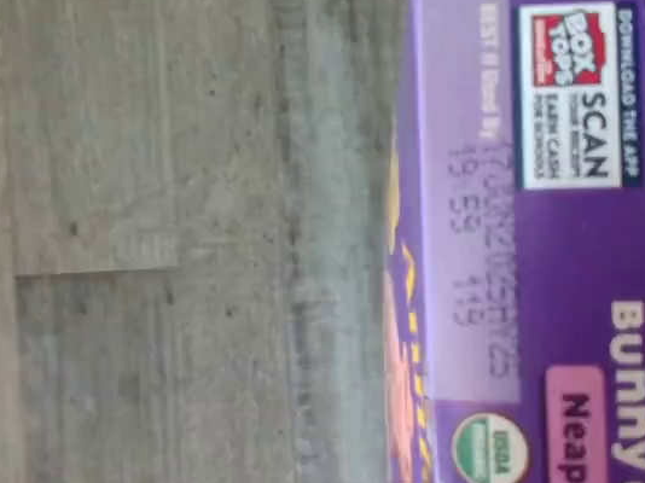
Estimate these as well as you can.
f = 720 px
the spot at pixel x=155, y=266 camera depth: 40 cm
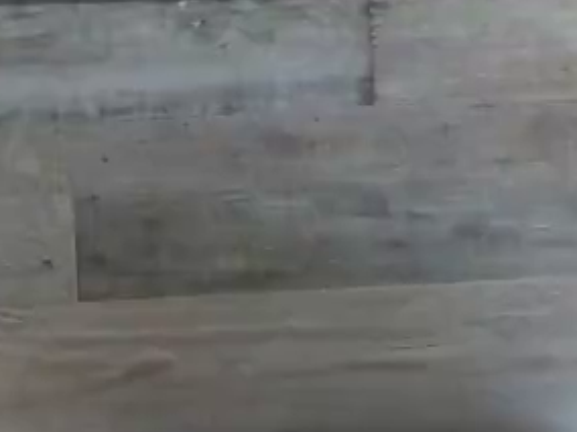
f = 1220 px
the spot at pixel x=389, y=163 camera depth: 96 cm
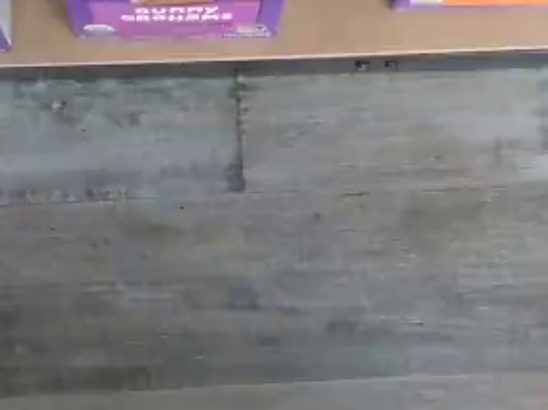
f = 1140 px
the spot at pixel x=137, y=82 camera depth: 86 cm
